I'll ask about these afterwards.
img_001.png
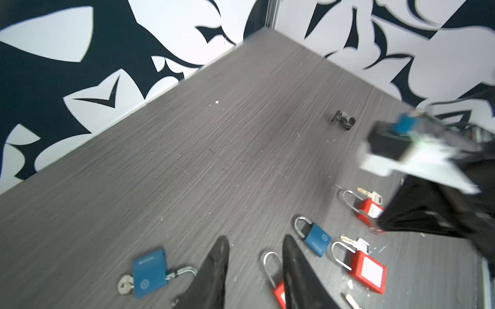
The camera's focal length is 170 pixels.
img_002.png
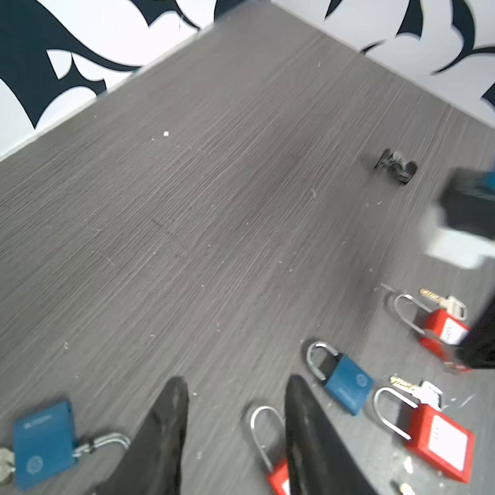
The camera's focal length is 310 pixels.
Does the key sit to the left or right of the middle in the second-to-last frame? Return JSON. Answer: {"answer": "right"}
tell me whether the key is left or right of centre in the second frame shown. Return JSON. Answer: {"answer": "right"}
